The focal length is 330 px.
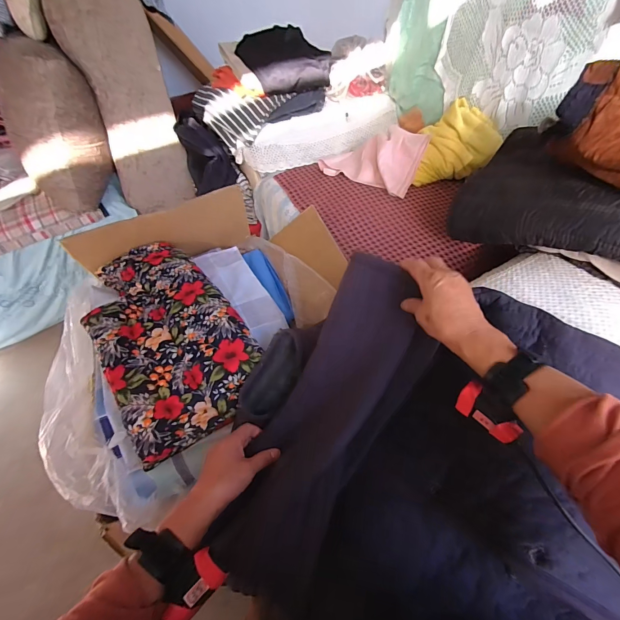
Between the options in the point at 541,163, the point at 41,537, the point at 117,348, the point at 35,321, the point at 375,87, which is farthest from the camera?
the point at 35,321

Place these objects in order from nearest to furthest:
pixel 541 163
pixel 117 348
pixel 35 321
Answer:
pixel 117 348, pixel 541 163, pixel 35 321

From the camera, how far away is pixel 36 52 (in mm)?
800

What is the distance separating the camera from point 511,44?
73.7 cm

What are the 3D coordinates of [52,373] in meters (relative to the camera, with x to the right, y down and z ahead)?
(-0.431, 0.110, 0.572)

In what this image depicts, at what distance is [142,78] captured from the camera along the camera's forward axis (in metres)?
0.930

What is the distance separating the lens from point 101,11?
2.681ft

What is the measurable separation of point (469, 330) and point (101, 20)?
1.068 meters

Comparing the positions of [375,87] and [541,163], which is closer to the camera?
[541,163]

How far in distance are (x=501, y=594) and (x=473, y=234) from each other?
22.38 inches

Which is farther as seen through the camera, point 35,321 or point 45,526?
point 35,321

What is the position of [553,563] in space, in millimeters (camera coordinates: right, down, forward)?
(247, 257, 303)

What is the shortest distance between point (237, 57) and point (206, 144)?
0.846ft

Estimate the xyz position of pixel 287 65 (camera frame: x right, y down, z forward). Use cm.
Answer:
(-5.7, -66.3, 93.4)

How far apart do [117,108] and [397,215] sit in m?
0.810

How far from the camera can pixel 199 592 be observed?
33.7 centimetres

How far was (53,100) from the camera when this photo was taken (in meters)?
0.858

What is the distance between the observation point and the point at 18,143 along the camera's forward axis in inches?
36.86

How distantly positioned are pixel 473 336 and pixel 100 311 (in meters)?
0.572

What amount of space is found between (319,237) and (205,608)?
2.825 ft

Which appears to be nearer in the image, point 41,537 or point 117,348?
point 117,348

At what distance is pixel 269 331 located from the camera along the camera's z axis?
64.1 centimetres

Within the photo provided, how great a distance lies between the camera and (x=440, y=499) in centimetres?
38.5
